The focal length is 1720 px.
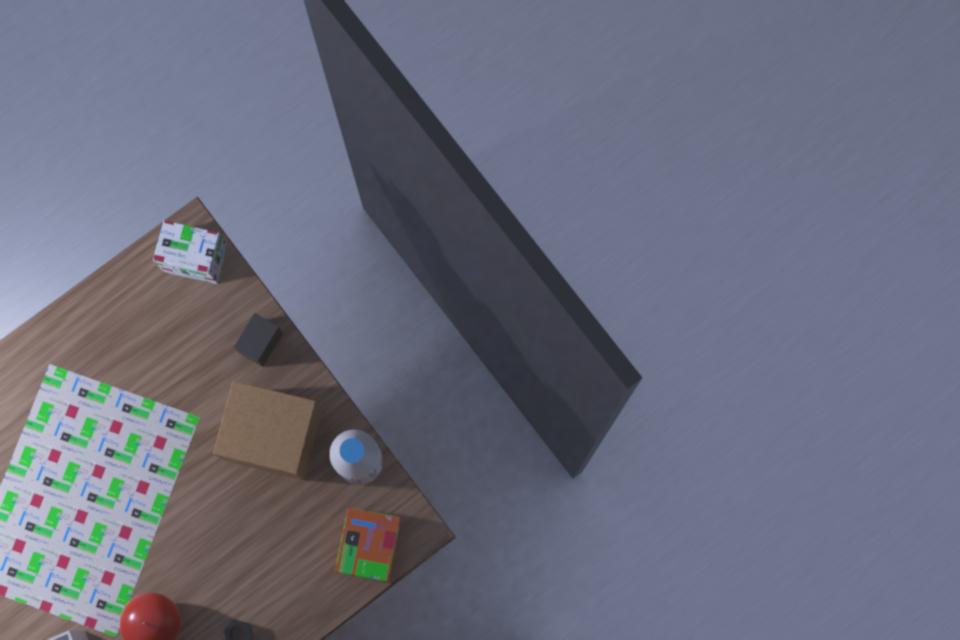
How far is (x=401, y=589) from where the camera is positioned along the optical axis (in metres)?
2.841

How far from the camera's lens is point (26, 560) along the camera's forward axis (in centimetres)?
219.8

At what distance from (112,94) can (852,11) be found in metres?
1.302

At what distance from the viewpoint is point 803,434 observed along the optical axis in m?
2.885

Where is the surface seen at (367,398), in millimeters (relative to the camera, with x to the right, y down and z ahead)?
(-190, 132, 2897)

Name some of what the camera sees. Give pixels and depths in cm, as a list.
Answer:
- nut (234, 625): 216.7 cm
- bottle (356, 457): 208.3 cm

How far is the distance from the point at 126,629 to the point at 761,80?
150.3cm

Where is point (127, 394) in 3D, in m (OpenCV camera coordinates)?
(-0.458, 0.097, 2.235)

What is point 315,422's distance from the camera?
2190 millimetres

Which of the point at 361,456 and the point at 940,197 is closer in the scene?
the point at 361,456

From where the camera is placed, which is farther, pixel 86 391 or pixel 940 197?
pixel 940 197

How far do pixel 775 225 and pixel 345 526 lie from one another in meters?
1.111

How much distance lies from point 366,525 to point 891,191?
1.253 meters

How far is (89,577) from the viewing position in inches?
86.38

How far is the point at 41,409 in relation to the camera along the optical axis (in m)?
2.232

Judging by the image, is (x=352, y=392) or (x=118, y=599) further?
(x=352, y=392)

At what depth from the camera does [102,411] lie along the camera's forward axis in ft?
7.322

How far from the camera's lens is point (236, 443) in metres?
2.130
